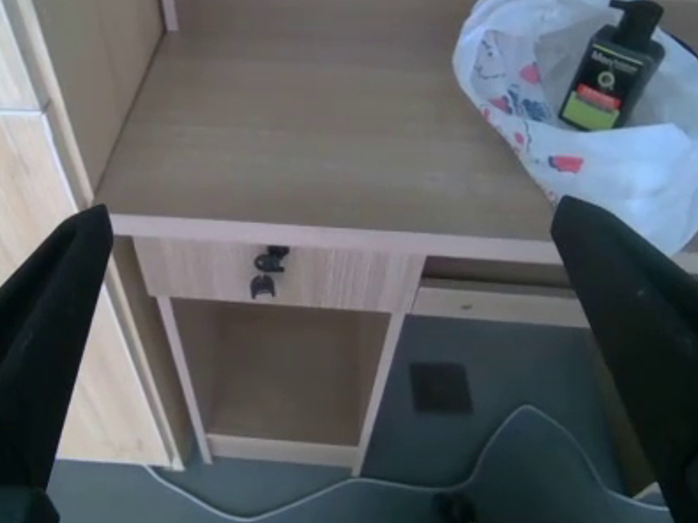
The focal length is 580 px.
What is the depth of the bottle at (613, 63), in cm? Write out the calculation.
True size ≈ 6.2 cm
Edges: (587, 50), (647, 80)
Size in pixels = sqrt((647 - 587)^2 + (80 - 50)^2) = 67 px
Depth = focal length * true size / size in pixels = 580 * 6.2 / 67 = 53.7 cm
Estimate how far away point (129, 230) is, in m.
0.54
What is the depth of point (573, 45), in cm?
65.6
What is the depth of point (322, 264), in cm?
57.3
